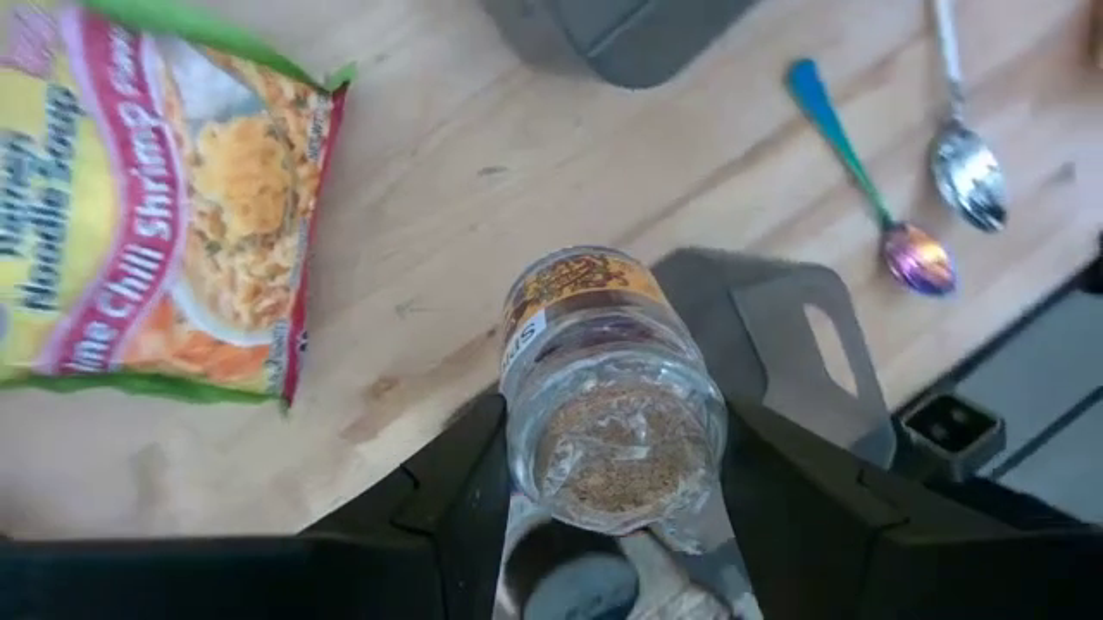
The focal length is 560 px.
<question>Width of the brownish content seen at (623, 450) please. I need it in mm.</question>
<answer>Around 29 millimetres</answer>
<question>dist the brownish content seen at (623, 450) to the noodle packet seen at (169, 126)? I need it in mm.</question>
<answer>Around 169 millimetres</answer>
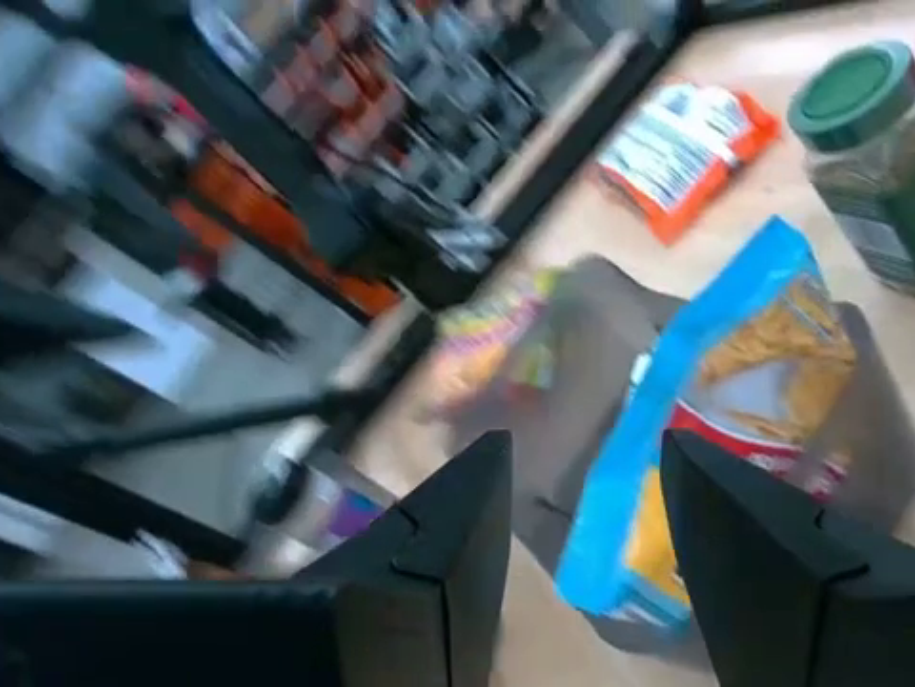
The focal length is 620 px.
<question>Width of the packet seen at (702, 130) please. I need it in mm.</question>
<answer>Around 106 millimetres</answer>
